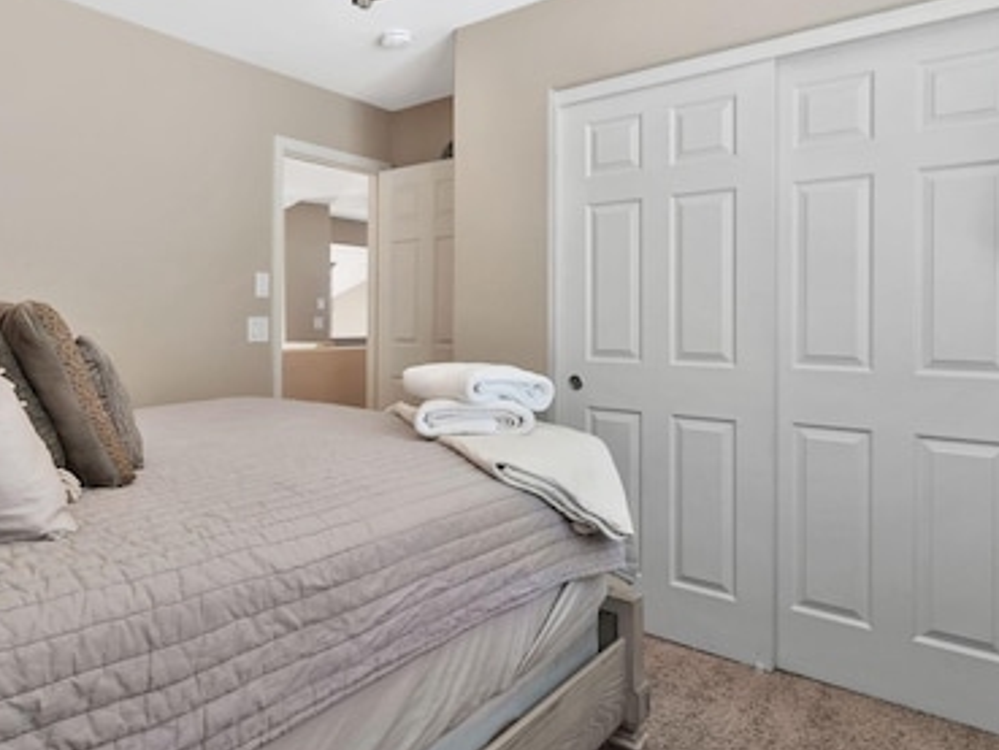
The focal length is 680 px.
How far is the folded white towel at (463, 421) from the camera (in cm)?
177.2
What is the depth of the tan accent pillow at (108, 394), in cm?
150.6
